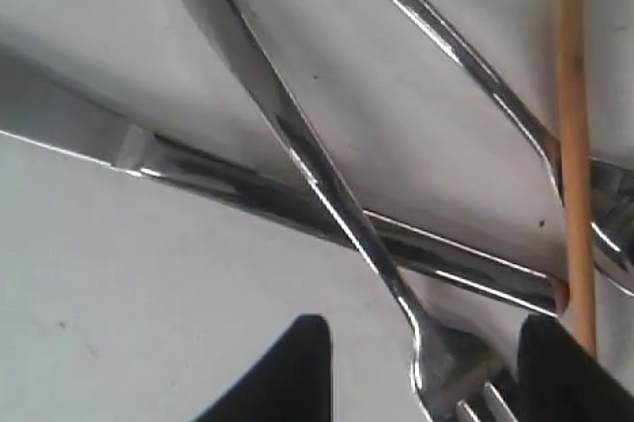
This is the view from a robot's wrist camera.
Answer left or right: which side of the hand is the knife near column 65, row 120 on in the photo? left
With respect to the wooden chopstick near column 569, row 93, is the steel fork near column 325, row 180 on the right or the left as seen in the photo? left
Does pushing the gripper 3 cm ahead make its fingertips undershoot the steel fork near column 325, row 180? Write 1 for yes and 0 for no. 1
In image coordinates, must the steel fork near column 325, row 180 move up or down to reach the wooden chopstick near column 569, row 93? up
